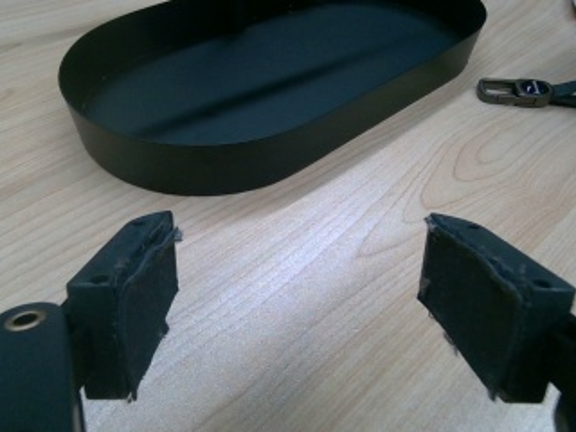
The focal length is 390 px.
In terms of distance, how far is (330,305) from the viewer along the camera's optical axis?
0.501 ft

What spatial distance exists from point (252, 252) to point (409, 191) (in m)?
0.085

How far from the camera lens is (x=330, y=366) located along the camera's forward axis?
5.40 inches

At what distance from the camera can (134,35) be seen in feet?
0.799

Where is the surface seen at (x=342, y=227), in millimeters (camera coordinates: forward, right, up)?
(178, 24, -5)

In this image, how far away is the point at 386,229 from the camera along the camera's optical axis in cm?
17.9

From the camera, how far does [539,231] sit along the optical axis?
0.185 metres

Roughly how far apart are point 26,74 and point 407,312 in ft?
0.875

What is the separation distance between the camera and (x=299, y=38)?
29.2 cm

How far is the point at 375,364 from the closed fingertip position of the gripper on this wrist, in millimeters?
58

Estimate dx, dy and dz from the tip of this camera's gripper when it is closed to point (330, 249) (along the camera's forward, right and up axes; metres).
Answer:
(0.056, 0.016, -0.007)

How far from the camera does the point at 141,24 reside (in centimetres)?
24.4

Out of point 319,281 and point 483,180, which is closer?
point 319,281

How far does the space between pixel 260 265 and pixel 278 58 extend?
0.169m

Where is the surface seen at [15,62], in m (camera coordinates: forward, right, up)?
(0.251, -0.184, 0.104)

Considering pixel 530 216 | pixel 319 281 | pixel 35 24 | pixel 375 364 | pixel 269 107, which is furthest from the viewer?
pixel 35 24

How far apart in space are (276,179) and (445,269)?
110 millimetres

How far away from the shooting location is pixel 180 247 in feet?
0.539

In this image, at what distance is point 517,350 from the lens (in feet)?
0.239

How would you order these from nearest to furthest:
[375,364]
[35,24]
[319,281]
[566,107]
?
[375,364] → [319,281] → [566,107] → [35,24]

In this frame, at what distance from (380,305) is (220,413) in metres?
0.071

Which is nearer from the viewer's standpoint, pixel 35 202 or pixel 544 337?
pixel 544 337

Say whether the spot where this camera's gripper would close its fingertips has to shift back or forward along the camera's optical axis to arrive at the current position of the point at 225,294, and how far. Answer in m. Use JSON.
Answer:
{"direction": "forward", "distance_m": 0.038}

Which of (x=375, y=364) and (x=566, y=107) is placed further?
(x=566, y=107)

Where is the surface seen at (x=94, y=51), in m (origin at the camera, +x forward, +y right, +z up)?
(0.223, -0.114, 0.097)

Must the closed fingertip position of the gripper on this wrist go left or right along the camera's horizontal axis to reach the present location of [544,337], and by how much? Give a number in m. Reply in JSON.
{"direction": "right", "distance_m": 0.043}

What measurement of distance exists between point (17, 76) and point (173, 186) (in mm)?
157
